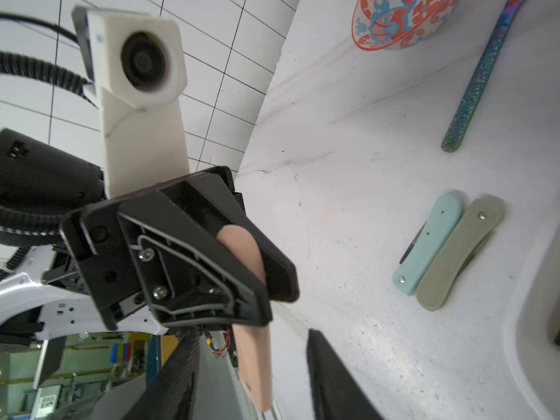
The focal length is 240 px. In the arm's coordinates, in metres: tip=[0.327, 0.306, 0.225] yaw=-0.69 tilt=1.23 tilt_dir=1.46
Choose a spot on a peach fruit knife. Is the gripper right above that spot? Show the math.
Peach fruit knife: pixel (251, 359)
Spot straight below the gripper: (260, 344)
Offset right in the image ≈ -0.014 m
Offset up in the image ≈ -0.006 m
Image right, in the arm's axes = (cos(yaw), sin(yaw)) = (cos(-0.69), sin(-0.69)) = (0.771, -0.637)
Image up, in the arm's axes = (-sin(yaw), cos(yaw)) = (0.637, 0.771)
Move = offset right · image right + offset up · image up = -0.014 · (0.771, -0.637) + (-0.006) · (0.637, 0.771) = (-0.015, 0.004) m
Target = tip + move = (0.327, 0.306) + (-0.015, 0.004) = (0.312, 0.310) m
Length of the move = √((-0.015)² + 0.004²) = 0.016 m
Lined up (within 0.02 m)? 0.016 < 0.02, so yes
